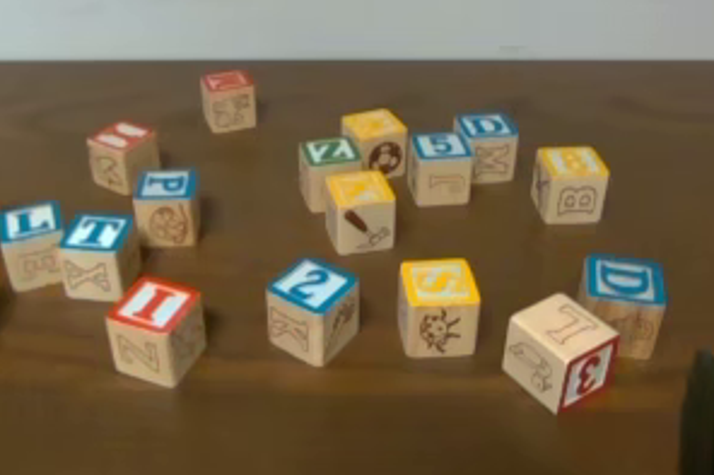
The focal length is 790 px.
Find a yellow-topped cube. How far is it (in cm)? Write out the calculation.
Pixel: (440, 290)
Edge pixels: (439, 261), (439, 355)
Size in pixels = 355 - 261 = 94 px
Actual size ≈ 4.0 cm
Depth = focal length × actual size / size in pixels = 790 × 4.0 / 94 = 33.6 cm
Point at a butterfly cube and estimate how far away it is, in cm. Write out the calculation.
Pixel: (155, 324)
Edge pixels: (106, 317), (204, 344)
Size in pixels = √((204 - 106)² + (344 - 317)²) = 102 px
Actual size ≈ 4.3 cm
Depth = focal length × actual size / size in pixels = 790 × 4.3 / 102 = 33.3 cm
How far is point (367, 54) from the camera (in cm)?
61.5
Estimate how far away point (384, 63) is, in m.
0.608
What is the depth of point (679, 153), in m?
0.474
